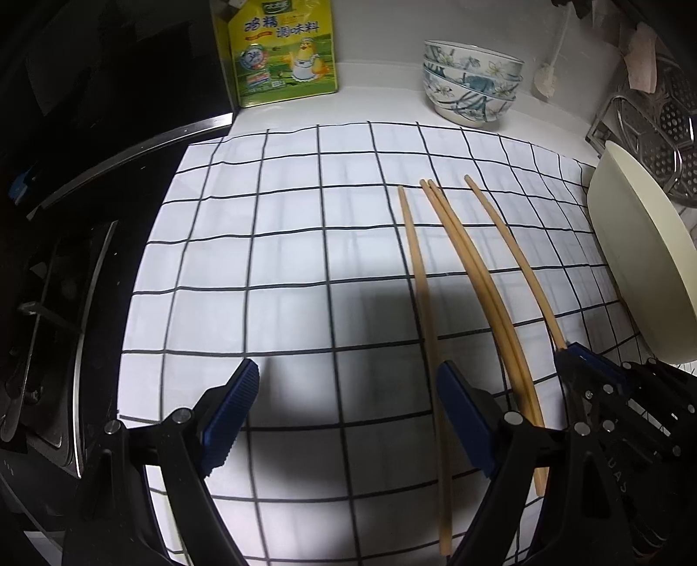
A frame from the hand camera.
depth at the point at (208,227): 0.16 m
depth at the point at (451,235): 0.17 m
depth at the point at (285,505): 0.10 m
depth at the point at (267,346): 0.13 m
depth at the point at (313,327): 0.14 m
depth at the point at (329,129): 0.21 m
